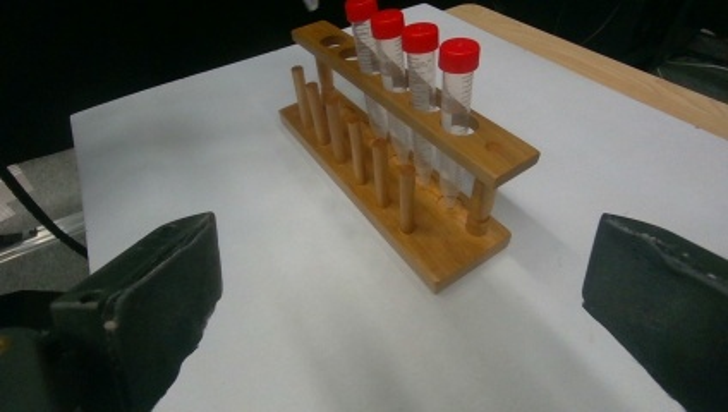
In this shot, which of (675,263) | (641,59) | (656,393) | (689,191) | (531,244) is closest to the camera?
(675,263)

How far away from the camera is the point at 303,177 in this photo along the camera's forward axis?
1.076 feet

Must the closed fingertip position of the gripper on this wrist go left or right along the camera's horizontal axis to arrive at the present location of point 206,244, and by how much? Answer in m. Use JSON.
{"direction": "left", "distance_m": 0.042}

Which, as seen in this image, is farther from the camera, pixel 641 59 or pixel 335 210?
pixel 641 59

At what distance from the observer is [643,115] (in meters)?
0.354

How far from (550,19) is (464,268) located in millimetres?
1472

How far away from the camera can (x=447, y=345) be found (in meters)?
0.220

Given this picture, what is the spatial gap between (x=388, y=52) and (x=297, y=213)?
0.139 meters

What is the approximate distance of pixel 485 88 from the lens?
15.89 inches

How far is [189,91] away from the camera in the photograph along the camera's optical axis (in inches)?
17.33

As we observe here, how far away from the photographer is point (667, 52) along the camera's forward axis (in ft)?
4.603

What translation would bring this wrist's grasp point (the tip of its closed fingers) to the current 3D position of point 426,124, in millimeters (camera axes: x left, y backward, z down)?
(-29, -114, -56)

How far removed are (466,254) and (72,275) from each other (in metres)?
1.253

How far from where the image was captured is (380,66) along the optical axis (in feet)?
0.814

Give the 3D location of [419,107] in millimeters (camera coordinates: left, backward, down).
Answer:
(-35, -235, -62)

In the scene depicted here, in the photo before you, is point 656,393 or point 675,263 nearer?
point 675,263

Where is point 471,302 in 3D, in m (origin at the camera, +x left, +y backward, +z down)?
(-0.069, -0.238, 0.062)

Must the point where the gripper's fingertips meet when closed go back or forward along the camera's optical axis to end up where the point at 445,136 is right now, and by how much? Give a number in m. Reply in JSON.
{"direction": "forward", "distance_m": 0.104}

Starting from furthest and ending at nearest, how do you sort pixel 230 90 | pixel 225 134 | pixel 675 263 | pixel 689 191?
pixel 230 90 > pixel 225 134 > pixel 689 191 > pixel 675 263

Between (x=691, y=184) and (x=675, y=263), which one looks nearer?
(x=675, y=263)

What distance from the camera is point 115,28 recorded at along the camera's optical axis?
87.6cm

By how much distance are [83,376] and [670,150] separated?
41.1 centimetres

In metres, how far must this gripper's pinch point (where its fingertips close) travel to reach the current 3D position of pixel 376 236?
0.167

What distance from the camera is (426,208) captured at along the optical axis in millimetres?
273

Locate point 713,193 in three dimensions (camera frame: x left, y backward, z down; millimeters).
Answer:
(-268, -285, -10)

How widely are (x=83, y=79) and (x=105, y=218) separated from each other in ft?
2.883

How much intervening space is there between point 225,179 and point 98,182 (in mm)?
120
